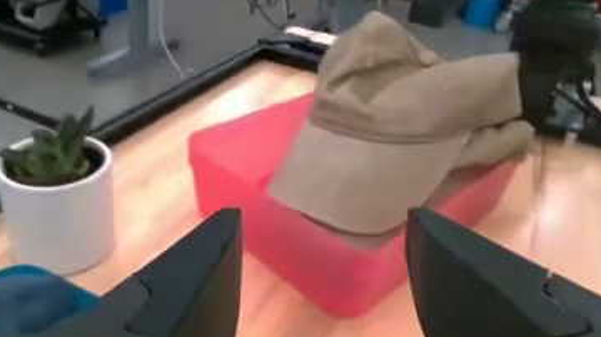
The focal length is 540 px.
Fingertips to the tan hat at pixel (x=408, y=127), what's the distance in inches? Roughly is fine. Around 12 inches to the tan hat at pixel (x=408, y=127).
